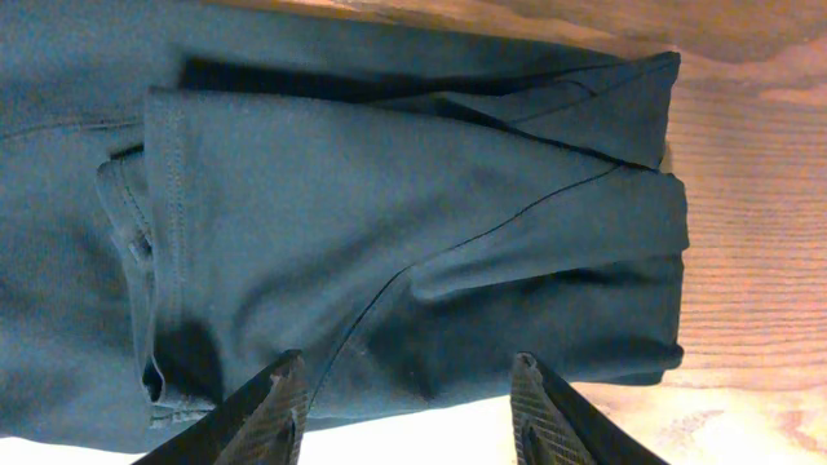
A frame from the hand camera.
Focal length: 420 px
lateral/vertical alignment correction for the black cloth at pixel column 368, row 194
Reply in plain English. 0.017 m left and 0.014 m up should do it.
